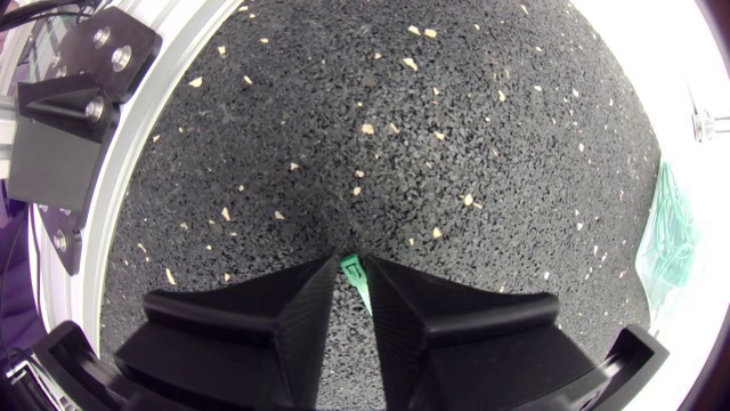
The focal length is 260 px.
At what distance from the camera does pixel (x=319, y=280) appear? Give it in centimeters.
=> approx. 7.7 centimeters
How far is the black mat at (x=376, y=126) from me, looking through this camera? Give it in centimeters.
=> approx. 11.1 centimeters
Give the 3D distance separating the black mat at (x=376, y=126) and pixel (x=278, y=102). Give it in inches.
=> approx. 1.8 inches
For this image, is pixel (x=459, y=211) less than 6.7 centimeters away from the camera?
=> no
